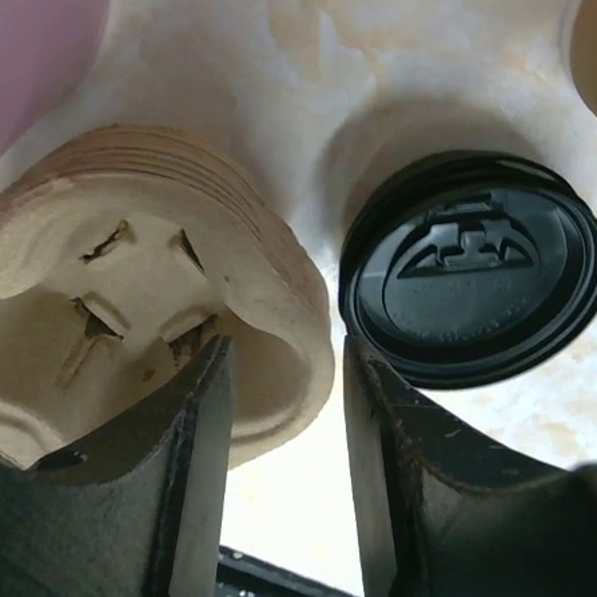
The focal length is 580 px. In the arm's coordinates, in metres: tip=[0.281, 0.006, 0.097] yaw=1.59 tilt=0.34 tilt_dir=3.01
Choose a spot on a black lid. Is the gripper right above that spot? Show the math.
Black lid: at (476, 257)
Spot straight below the gripper: (286, 338)
Gap right in the picture ≈ 0.070 m
Gap up in the picture ≈ -0.004 m
Picture right, in the arm's axes = (cos(yaw), sin(yaw)) = (cos(1.59), sin(1.59)) = (-0.019, 1.000)
Picture up, in the arm's axes = (-sin(yaw), cos(yaw)) = (-1.000, -0.019)
Move = gap right × picture right + gap up × picture up = 0.070 × (-0.019, 1.000) + (-0.004) × (-1.000, -0.019) = (0.003, 0.070) m
New position = tip + move = (0.281, 0.006) + (0.003, 0.070) = (0.284, 0.076) m
Length of the move = √(0.003² + 0.070²) = 0.070 m
Lined up (within 0.02 m)? 0.070 ≥ 0.02, so no
